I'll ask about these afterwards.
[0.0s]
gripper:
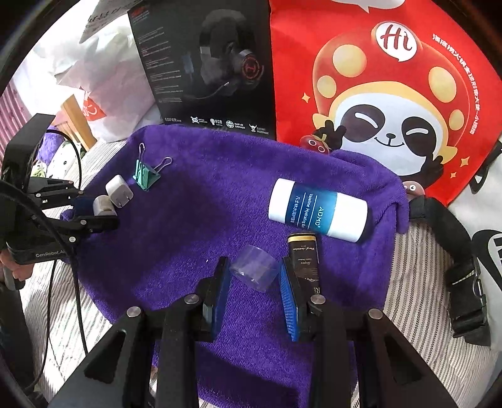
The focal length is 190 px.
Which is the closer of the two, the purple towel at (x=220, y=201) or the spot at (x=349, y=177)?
spot at (x=349, y=177)
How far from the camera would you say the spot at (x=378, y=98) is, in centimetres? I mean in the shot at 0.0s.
11.0
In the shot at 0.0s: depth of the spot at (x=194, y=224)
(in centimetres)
17.4
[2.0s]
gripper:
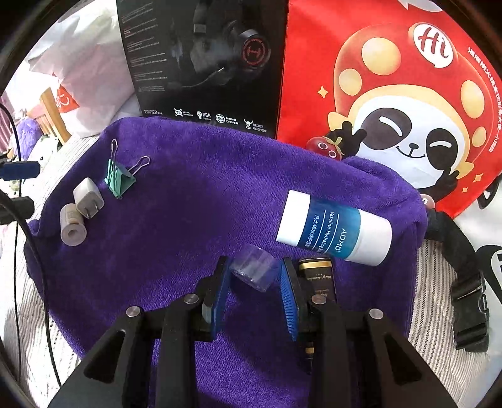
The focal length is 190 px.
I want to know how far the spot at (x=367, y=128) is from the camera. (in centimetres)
11.7
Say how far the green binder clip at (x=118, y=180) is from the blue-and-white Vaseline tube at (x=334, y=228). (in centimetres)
18.5
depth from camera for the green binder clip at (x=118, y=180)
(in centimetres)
14.8
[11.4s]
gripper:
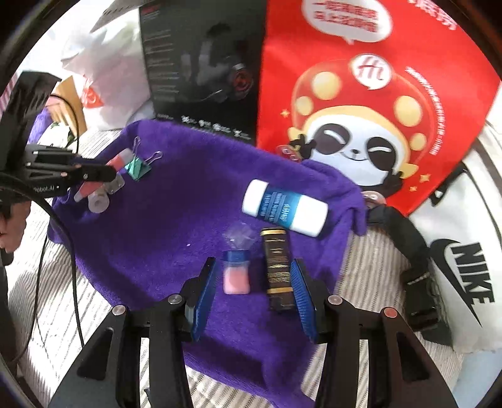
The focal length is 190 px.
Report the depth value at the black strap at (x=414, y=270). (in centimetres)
15.4
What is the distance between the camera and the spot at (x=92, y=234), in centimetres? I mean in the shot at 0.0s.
18.0
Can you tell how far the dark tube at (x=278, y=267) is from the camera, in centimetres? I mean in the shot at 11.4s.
16.3
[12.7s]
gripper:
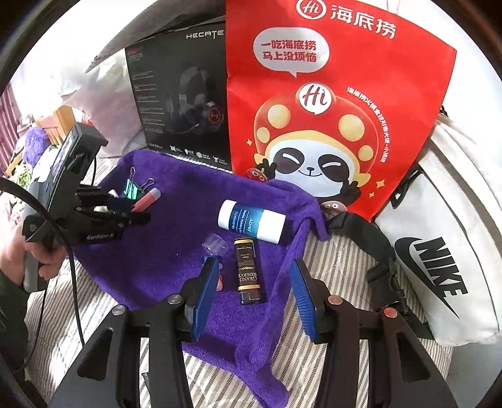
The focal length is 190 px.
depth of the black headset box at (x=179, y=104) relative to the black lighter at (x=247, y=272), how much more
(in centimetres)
4.2
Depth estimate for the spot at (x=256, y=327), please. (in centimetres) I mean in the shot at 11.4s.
14.2
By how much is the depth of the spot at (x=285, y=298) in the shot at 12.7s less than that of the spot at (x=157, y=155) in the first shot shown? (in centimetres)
6.6
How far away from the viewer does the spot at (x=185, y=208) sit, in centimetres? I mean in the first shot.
18.5
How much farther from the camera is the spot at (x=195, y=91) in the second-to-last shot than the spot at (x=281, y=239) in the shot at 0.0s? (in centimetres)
6.5
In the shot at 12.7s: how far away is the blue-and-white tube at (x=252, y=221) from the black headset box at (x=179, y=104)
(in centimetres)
21.1
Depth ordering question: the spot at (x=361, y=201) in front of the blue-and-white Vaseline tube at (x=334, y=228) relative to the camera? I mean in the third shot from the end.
No.
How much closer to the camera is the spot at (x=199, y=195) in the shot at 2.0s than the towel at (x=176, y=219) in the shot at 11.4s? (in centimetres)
3.7
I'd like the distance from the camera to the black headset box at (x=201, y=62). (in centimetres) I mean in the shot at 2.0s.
14.2
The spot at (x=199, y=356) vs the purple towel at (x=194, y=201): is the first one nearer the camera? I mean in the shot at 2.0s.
Yes.
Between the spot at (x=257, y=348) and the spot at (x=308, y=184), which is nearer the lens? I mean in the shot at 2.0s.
spot at (x=257, y=348)
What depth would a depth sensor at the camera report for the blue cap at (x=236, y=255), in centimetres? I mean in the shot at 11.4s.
14.2
